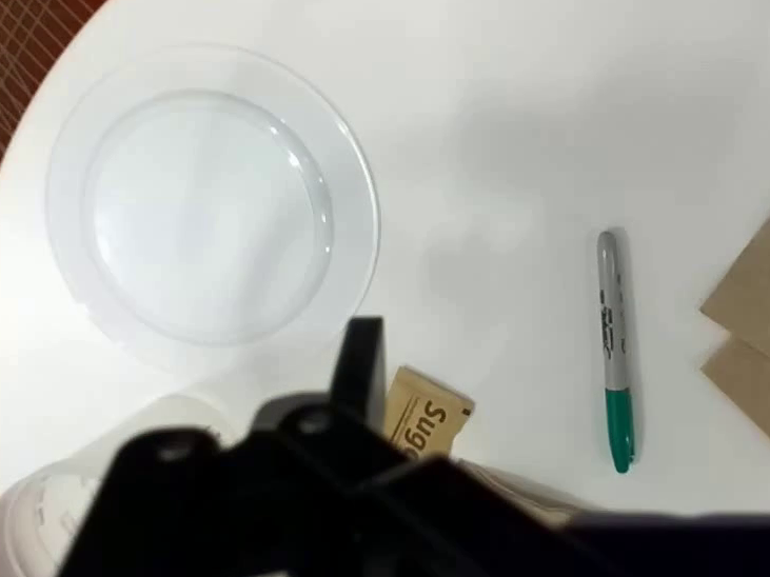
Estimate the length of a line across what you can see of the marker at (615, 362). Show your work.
Physical size ≈ 13.9 cm
Opposite edges: (606, 231), (623, 472)
Apparent size = √((623 - 606)² + (472 - 231)²) = 242 px
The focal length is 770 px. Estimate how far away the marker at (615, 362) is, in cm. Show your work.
Depth = focal length · physical size / apparent size = 770 · 13.9 / 242 = 44.2 cm
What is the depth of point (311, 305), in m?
0.435
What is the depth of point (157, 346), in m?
0.450
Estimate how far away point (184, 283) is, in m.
0.438
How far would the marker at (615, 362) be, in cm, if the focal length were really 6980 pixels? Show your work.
Depth = focal length · physical size / apparent size = 6980 · 13.9 / 242 = 400.9 cm
